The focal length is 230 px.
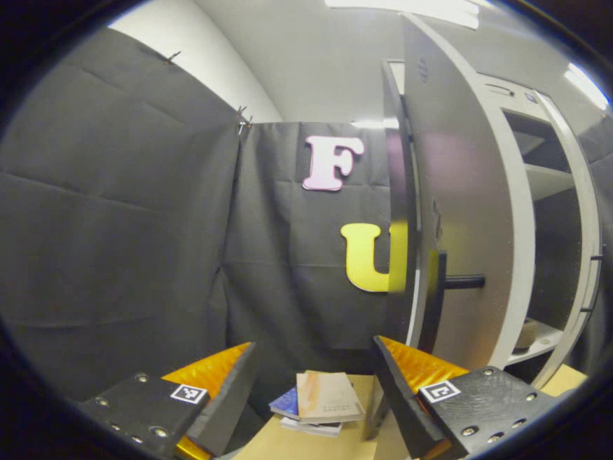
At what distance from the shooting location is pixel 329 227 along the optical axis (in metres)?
1.00

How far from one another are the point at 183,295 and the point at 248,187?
2.141ft

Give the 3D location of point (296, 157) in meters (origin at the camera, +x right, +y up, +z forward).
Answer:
(-0.051, 0.421, 1.091)

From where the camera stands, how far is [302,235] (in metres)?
1.01

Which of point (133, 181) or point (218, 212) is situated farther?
point (218, 212)

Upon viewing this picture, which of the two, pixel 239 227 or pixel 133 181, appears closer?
pixel 133 181

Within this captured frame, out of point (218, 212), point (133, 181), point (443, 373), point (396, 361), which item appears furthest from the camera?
point (218, 212)

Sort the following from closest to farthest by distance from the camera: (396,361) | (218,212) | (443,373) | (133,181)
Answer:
1. (443,373)
2. (396,361)
3. (133,181)
4. (218,212)

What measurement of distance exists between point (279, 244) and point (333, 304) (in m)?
0.39

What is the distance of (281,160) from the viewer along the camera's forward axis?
3.589 ft

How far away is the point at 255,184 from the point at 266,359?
3.278ft

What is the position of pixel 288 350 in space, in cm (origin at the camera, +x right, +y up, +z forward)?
(-8.6, -65.4, 92.3)

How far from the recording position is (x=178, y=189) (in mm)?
782

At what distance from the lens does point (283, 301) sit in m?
0.96

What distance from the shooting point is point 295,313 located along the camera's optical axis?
0.95m

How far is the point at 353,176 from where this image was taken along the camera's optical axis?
1040 millimetres

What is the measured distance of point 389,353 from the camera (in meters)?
0.12

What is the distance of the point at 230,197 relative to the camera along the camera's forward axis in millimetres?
1062

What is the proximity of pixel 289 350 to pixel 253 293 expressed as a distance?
0.36 metres

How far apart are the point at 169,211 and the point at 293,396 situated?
0.92 meters

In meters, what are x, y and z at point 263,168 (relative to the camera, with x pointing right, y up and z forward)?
(-0.223, 0.356, 1.092)

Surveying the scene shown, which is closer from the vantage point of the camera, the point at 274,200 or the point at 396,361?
the point at 396,361

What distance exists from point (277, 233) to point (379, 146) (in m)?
0.73
